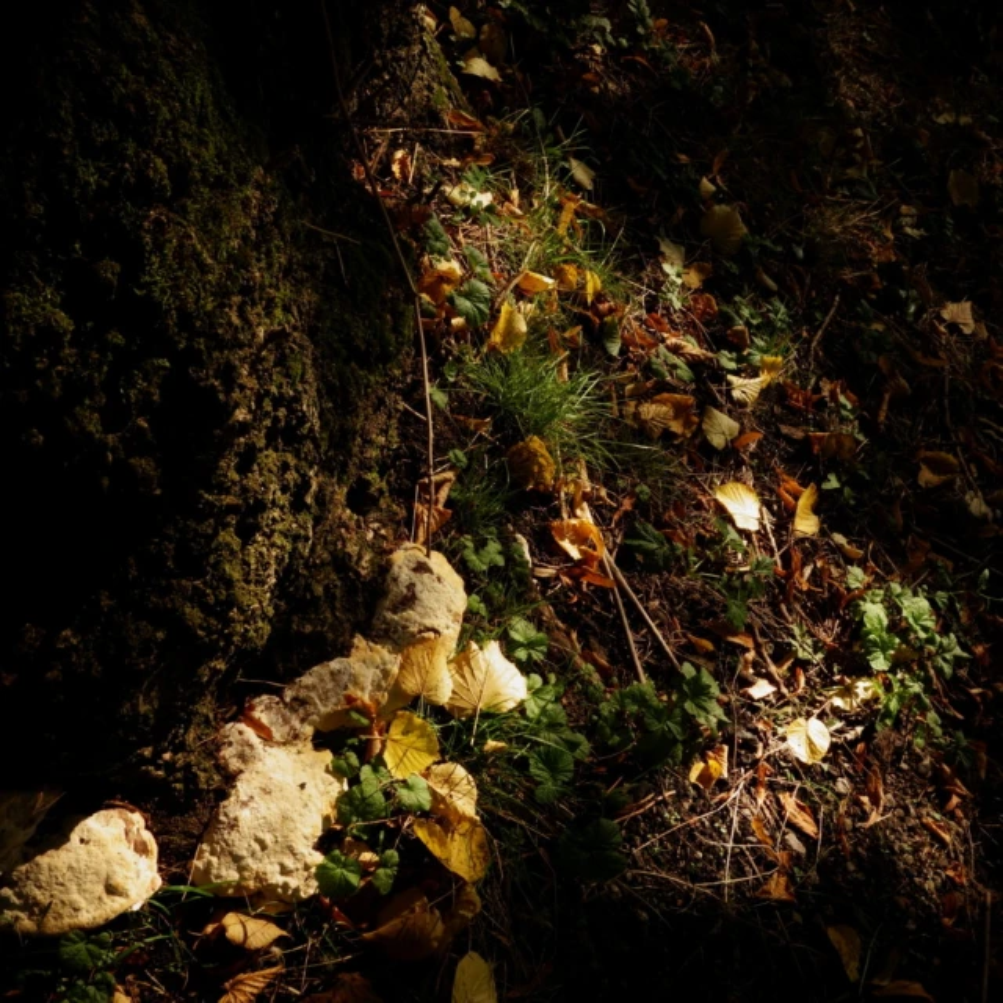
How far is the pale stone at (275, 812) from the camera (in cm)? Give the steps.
Edges: (287, 743), (249, 896)
True size: about 11.1 cm
Size in pixels = sqrt((287 - 249)^2 + (896 - 743)^2) = 158 px
Focal length: about 1380 px
Distance from the camera = focal length * true size / size in pixels = 1380 * 11.1 / 158 = 96.9 cm
